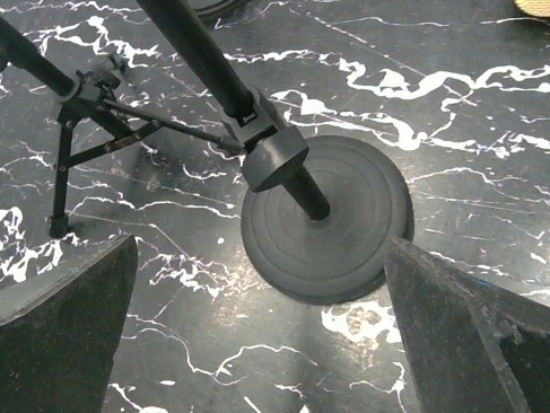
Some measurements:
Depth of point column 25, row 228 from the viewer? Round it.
15 in
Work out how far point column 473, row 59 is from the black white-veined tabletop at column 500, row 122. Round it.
2 in
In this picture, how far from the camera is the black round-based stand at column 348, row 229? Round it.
11 in
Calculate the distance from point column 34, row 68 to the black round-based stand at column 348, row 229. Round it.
9 in
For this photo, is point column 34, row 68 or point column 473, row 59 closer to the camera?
point column 34, row 68
